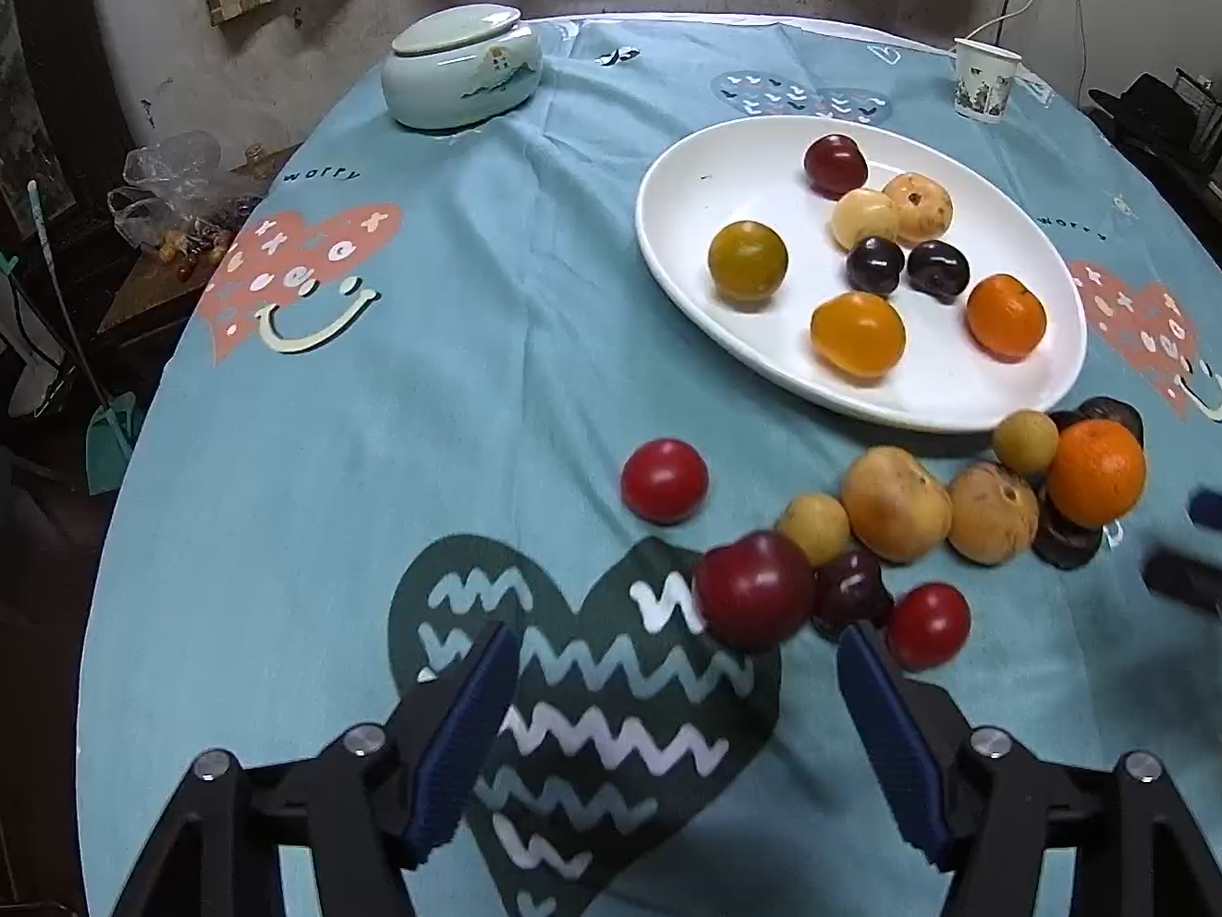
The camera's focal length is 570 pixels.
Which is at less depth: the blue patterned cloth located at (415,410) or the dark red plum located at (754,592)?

the dark red plum

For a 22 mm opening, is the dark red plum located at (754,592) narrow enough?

nope

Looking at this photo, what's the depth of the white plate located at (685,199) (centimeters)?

approx. 29.4 cm

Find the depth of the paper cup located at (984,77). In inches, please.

approx. 15.3 in

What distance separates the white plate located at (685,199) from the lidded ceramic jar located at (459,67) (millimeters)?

approx. 223 mm

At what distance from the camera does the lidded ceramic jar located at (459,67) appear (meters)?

approx. 0.317 m

